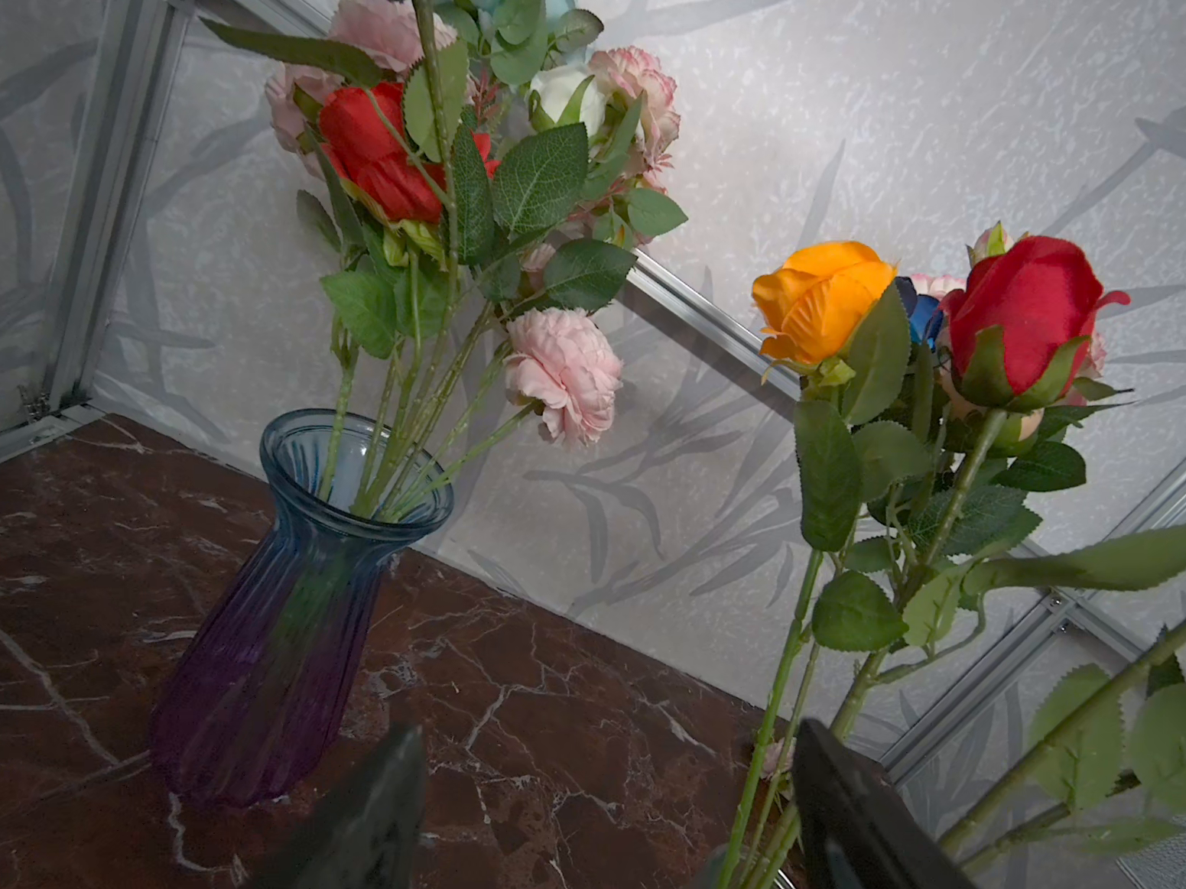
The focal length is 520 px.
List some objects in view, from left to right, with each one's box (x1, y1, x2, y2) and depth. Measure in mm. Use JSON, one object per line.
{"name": "clear glass vase", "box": [148, 410, 453, 806], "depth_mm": 291}
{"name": "red rose", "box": [319, 83, 499, 222], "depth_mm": 227}
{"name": "pink flower", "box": [505, 308, 622, 444], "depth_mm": 274}
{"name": "white flower", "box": [530, 65, 606, 139], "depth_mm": 332}
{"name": "pink flower", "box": [588, 47, 681, 188], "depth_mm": 338}
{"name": "orange rose", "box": [752, 242, 895, 365], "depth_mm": 262}
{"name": "blue flower", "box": [894, 277, 945, 350], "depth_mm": 283}
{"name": "red rose", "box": [941, 236, 1129, 396], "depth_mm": 196}

